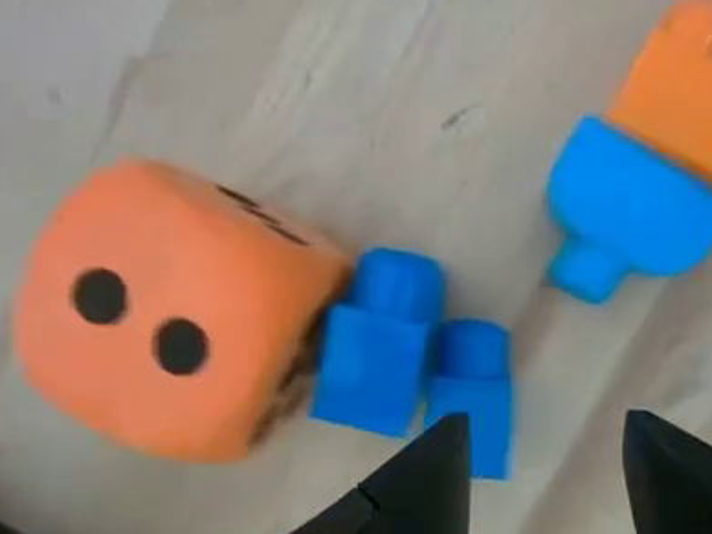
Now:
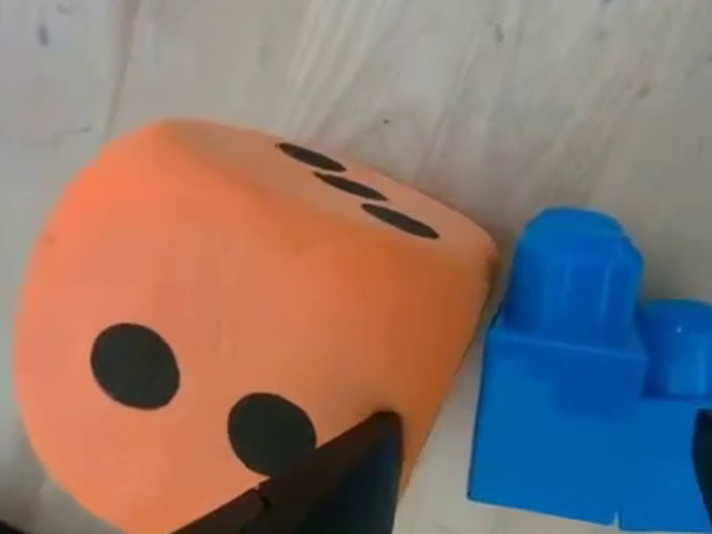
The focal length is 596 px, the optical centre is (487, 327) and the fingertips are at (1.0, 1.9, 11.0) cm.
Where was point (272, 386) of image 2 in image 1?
[189, 319]
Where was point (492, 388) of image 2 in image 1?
[332, 341]
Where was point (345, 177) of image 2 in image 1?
[260, 211]
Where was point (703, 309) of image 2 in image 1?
[494, 323]
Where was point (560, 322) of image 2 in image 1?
[381, 307]
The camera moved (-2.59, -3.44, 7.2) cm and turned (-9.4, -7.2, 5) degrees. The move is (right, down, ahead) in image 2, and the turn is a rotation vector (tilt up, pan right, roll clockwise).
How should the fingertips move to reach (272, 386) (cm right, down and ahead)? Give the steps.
Same point in image 1: (189, 319)
Lens distortion: small
Without the rotation = (189, 319) rotated by (9.4, 7.2, -5) degrees = (271, 245)
Disparity in y = 245 - 386 = -141 px
Pixels from centre = 245 - 327 = -82 px
Depth = (focal length * move down - pixels from centre * move ahead) / disparity = (596 * (-3.44) - (-82) * 7.2) / (-141) = (-2050.24 - (-590.4)) / (-141) = -1459.84 / (-141) = 10.4 cm
Right of the camera = (x - centre x) * depth / focal length = (272 - 487) * 10.4 / 596 = -3.8 cm
Down from the camera = (y - centre y) * depth / focal length = (386 - 327) * 10.4 / 596 = 1.0 cm
Offset = (right, down, depth) - fingertips = (-3.8, 1.0, 10.4) - (1.0, 1.9, 11.0) = (-4.8, -0.9, -0.6) cm
Would the fingertips close on that exact spot? maybe
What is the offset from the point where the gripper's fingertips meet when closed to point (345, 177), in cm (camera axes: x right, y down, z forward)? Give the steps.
Same point in image 1: (260, 211)
Lens distortion: small
Without the rotation = (260, 211) rotated by (9.4, 7.2, -5) degrees = (321, 130)
Disparity in y = 130 - 177 = -47 px
Pixels from centre = 130 - 327 = -197 px
Depth = (focal length * move down - pixels from centre * move ahead) / disparity = (596 * (-3.44) - (-197) * 7.2) / (-47) = (-2050.24 - (-1418.4)) / (-47) = -631.84 / (-47) = 13.4 cm
Right of the camera = (x - centre x) * depth / focal length = (345 - 487) * 13.4 / 596 = -3.2 cm
Down from the camera = (y - centre y) * depth / focal length = (177 - 327) * 13.4 / 596 = -3.4 cm
Offset = (right, down, depth) - fingertips = (-3.2, -3.4, 13.4) - (1.0, 1.9, 11.0) = (-4.2, -5.3, 2.4) cm
Would the fingertips close on that exact spot? no
